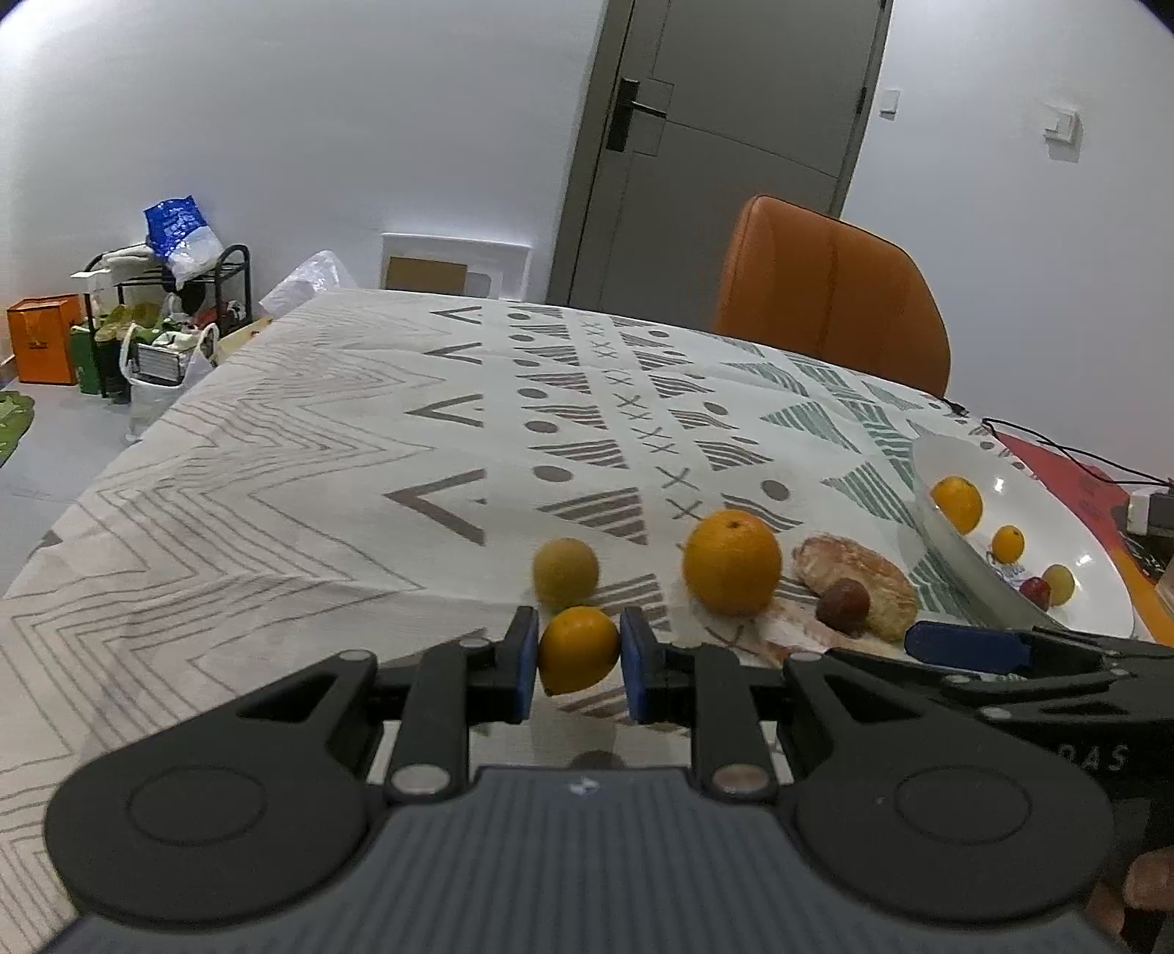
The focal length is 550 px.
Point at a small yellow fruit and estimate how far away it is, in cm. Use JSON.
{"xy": [564, 564], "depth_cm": 19.4}
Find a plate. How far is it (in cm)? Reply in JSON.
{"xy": [1012, 498], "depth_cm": 32.4}
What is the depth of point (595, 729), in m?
0.162
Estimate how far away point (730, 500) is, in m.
0.271
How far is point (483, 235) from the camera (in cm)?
149.9
